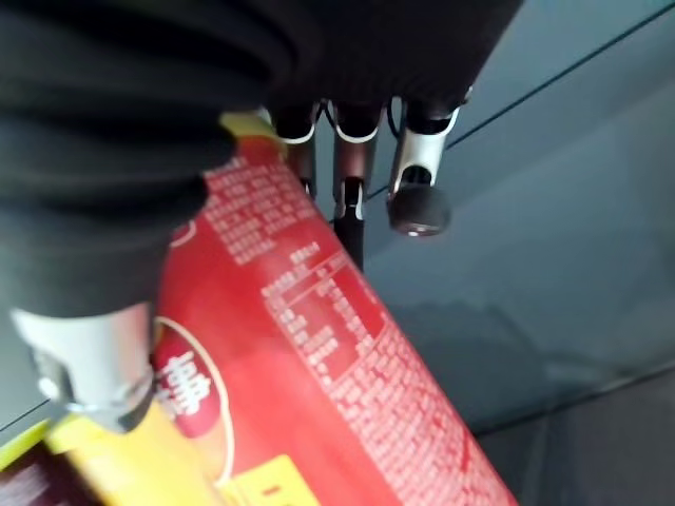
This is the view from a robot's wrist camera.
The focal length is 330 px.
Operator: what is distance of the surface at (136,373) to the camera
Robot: Roughly 0.074 m.
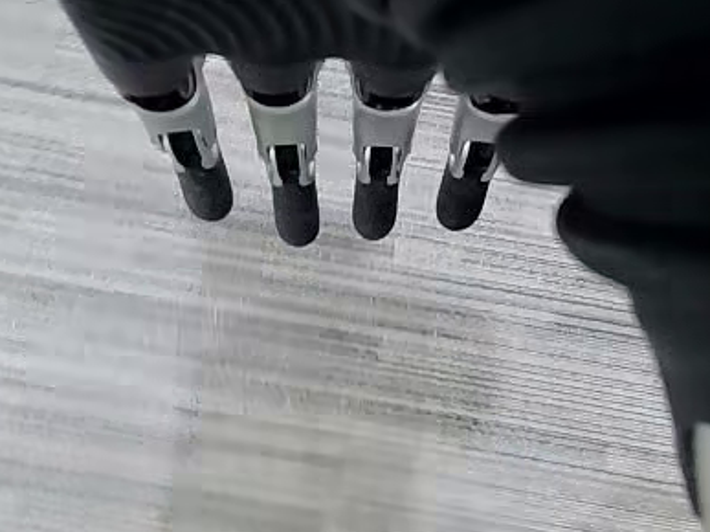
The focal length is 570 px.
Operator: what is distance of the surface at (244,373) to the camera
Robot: Roughly 0.474 m.
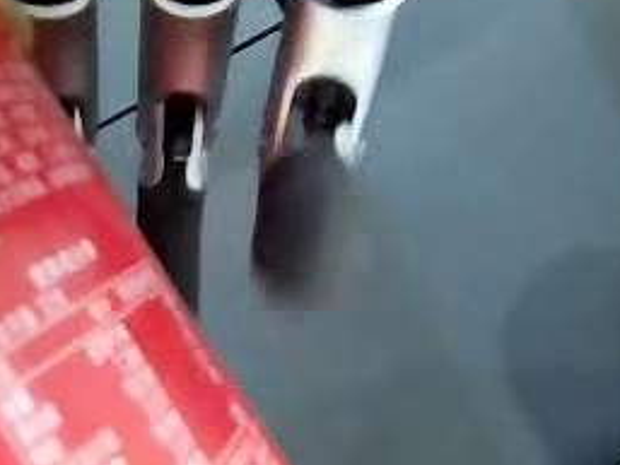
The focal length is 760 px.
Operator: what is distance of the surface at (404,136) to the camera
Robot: Roughly 0.357 m.
